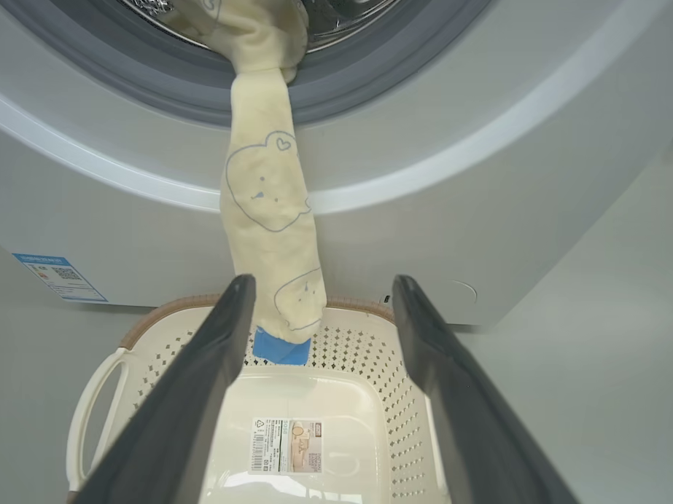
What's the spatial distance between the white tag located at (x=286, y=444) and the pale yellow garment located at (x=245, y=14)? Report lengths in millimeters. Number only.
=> 404
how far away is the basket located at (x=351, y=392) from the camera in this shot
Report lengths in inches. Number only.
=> 16.8
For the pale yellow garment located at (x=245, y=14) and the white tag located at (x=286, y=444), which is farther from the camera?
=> white tag
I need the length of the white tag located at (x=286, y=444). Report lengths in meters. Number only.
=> 0.077
